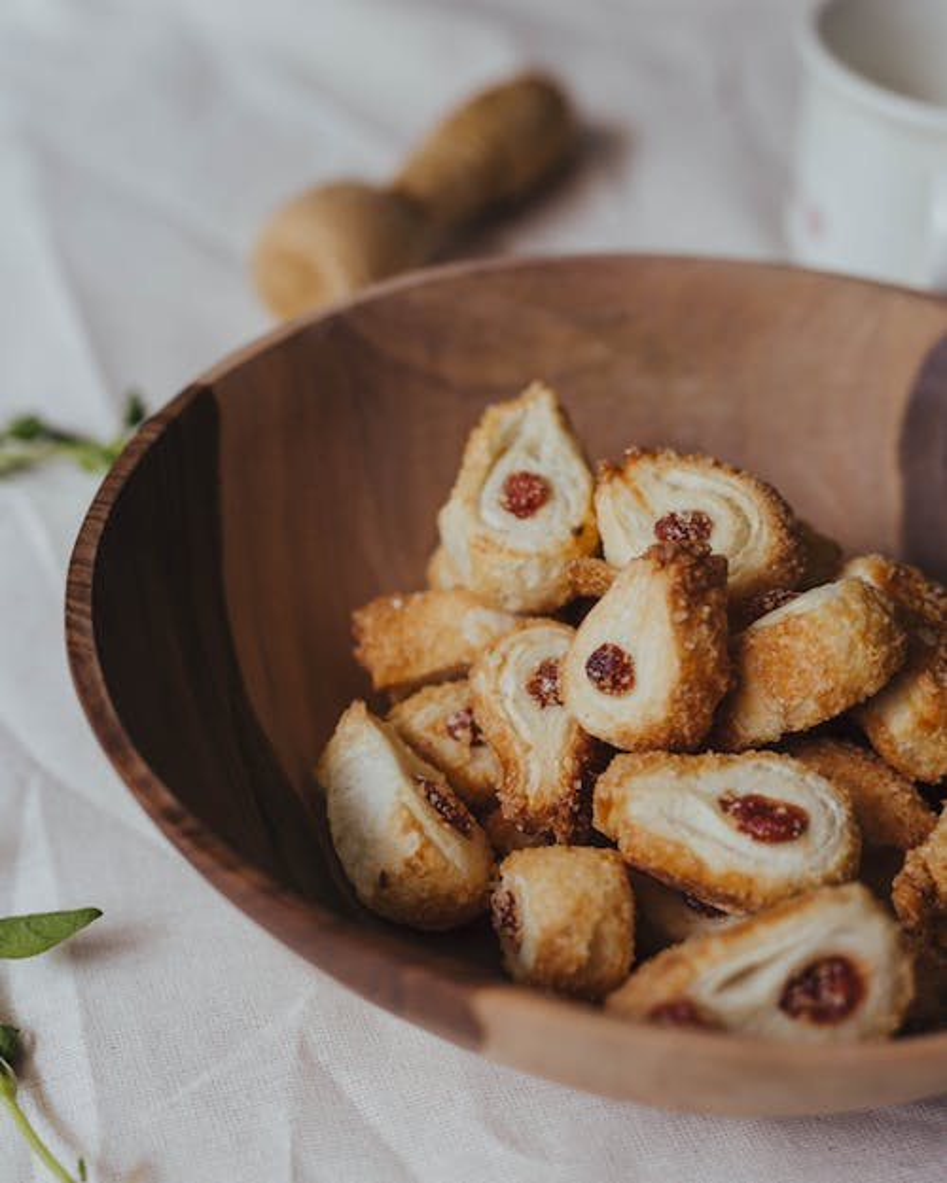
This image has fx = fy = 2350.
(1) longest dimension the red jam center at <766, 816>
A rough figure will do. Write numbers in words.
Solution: two centimetres
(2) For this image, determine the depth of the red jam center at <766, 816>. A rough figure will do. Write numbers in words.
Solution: forty-six centimetres
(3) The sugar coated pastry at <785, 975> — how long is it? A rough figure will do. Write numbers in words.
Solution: six centimetres
